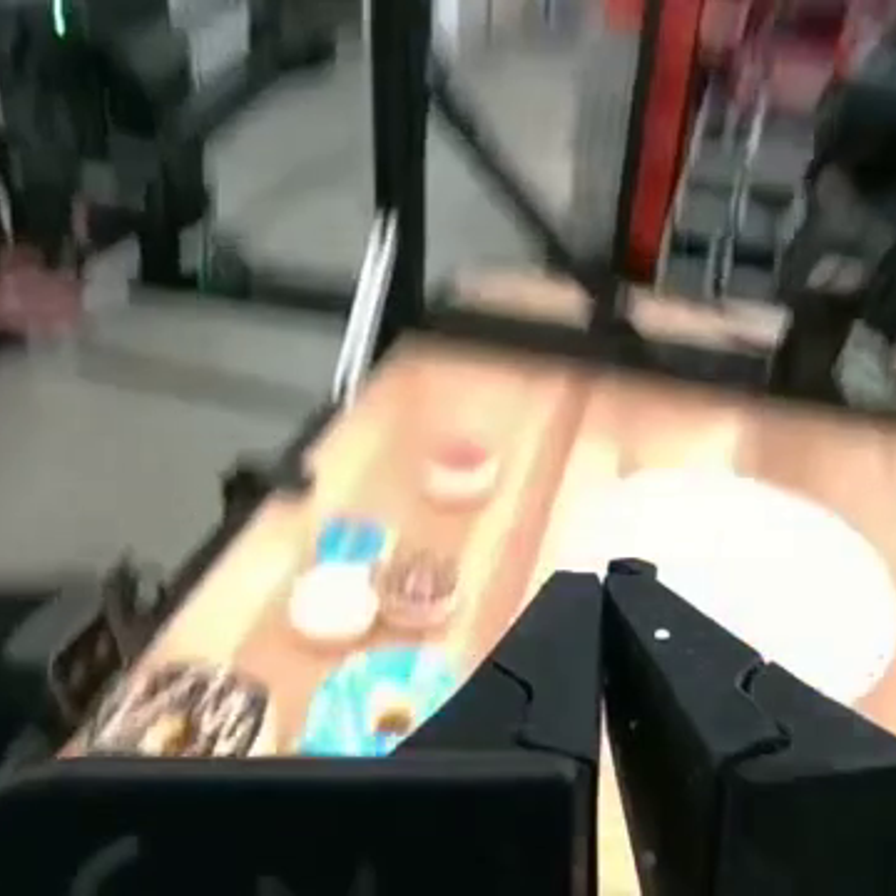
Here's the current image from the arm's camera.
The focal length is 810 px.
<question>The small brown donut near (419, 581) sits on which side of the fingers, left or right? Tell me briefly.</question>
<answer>Hmm, left.</answer>
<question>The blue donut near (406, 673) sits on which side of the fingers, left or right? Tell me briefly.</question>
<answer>Hmm, left.</answer>
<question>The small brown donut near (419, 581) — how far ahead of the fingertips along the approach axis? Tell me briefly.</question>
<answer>Roughly 30.4 cm ahead of the tips.</answer>
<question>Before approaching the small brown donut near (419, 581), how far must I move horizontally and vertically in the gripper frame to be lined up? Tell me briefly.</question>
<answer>Go 6.8 cm left and 17.1 cm down.</answer>
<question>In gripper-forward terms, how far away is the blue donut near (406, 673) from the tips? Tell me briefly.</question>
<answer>22.9 cm ahead.</answer>
